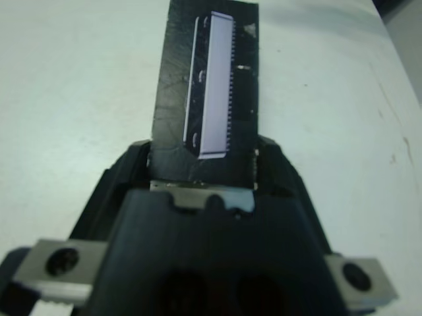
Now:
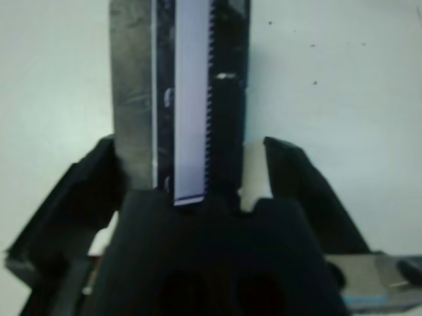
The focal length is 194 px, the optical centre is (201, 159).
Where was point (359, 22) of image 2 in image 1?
[332, 63]
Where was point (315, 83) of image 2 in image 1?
[306, 85]
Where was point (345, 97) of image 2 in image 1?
[325, 97]
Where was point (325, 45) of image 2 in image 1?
[311, 69]
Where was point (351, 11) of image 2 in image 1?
[327, 57]
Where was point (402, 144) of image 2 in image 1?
[367, 131]
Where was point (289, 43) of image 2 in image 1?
[289, 63]
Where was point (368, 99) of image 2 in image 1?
[340, 101]
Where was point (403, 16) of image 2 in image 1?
[362, 66]
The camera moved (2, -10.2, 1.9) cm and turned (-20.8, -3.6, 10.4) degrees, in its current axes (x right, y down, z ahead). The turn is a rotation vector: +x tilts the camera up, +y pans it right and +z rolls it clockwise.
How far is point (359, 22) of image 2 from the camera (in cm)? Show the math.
Match in image 1: (332, 63)
Lens distortion: too large to triangulate
Estimated depth ≈ 12.7 cm
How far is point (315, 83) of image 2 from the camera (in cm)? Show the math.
Match in image 1: (306, 85)
Lens distortion: small
With the camera's turn undone = (306, 85) rotated by (20.8, 3.6, -10.4) degrees = (327, -48)
Disparity in y = -48 - 83 = -131 px
Pixels from centre = -48 - 159 = -207 px
Depth = (focal length * move down - pixels from centre * move ahead) / disparity = (194 * (-10.2) - (-207) * 1.9) / (-131) = (-1978.8 - (-393.3)) / (-131) = -1585.5 / (-131) = 12.1 cm
